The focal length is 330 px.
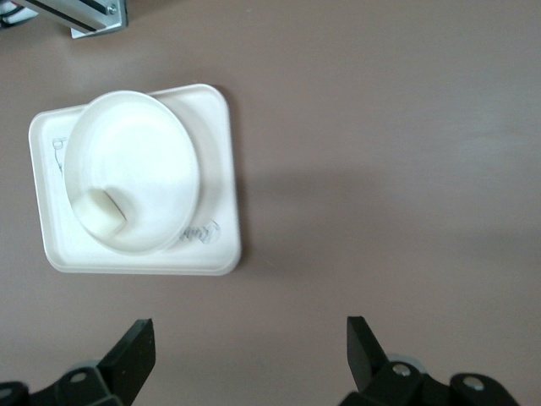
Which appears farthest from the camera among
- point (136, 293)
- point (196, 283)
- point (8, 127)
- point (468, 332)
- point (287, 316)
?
point (8, 127)

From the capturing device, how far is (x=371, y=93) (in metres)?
0.324

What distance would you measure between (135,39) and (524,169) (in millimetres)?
441

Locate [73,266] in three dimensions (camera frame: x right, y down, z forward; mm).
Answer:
(-282, 89, 461)

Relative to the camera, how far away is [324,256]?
35.7 centimetres

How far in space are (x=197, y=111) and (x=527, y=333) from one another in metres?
0.407

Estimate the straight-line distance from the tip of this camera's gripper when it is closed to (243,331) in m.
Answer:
0.252

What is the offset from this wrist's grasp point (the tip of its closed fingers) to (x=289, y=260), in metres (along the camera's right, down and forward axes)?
(0.030, 0.004, 0.205)

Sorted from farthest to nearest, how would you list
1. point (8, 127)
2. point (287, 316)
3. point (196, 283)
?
1. point (8, 127)
2. point (196, 283)
3. point (287, 316)

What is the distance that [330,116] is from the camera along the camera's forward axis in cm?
33.8

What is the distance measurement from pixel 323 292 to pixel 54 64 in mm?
457

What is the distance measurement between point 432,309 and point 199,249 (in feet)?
0.869

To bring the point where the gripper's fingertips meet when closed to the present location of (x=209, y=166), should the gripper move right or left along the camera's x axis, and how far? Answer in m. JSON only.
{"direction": "left", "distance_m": 0.063}

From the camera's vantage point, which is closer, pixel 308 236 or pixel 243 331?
pixel 308 236

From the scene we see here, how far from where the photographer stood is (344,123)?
33.5cm

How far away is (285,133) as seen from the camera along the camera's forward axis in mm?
354

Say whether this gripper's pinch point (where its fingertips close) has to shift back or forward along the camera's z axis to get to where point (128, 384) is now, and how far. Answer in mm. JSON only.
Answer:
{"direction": "back", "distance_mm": 42}

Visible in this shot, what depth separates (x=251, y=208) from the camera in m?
0.375

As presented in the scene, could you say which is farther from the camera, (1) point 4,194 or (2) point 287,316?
(1) point 4,194

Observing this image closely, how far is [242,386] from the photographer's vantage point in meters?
0.406

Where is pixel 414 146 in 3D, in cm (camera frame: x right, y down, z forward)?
(13.9, -5.6, 31.8)

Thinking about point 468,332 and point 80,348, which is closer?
point 468,332

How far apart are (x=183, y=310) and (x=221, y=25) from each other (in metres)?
0.344

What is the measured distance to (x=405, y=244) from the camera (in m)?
0.330

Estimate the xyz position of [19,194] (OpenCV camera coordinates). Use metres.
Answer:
(-0.377, -0.014, 0.483)

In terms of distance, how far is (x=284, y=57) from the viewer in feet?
1.131

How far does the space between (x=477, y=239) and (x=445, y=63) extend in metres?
0.169
